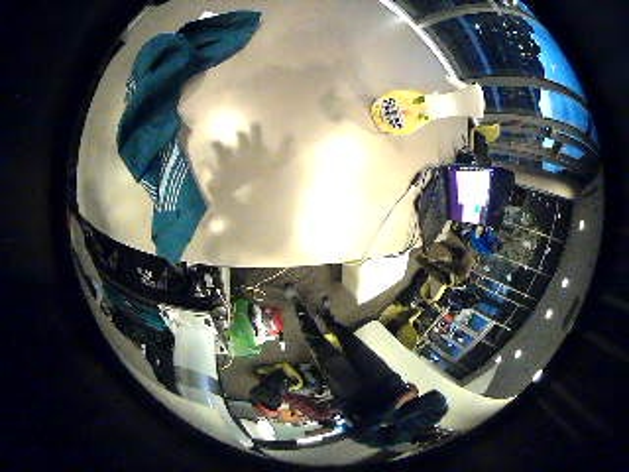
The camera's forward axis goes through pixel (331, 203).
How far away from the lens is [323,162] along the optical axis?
0.987ft

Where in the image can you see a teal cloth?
(162,148)

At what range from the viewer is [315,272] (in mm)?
1223

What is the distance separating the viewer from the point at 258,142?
0.23 meters

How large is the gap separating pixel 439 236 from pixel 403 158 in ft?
2.11

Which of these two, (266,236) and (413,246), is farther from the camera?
(413,246)

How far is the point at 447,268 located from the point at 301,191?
168.8 centimetres

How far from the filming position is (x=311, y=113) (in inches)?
10.45

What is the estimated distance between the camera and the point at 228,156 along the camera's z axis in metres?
0.21

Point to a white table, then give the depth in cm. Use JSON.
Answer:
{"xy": [285, 197], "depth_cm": 27.7}

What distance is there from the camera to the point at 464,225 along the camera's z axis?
6.587 feet

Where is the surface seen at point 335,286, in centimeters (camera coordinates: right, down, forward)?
(0.7, 91.1, 138.3)

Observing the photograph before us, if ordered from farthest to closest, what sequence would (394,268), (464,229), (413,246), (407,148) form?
1. (464,229)
2. (394,268)
3. (413,246)
4. (407,148)

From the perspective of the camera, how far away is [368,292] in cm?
108.1

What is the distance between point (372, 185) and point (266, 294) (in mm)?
1260

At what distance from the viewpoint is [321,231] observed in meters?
0.33

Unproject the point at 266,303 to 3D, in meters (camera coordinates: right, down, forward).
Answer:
(-0.602, 0.936, 1.049)

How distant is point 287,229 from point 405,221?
40.7 centimetres

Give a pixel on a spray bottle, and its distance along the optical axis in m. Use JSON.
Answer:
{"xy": [421, 107], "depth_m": 0.222}

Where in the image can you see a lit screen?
(472, 195)

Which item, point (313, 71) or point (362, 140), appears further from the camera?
point (362, 140)
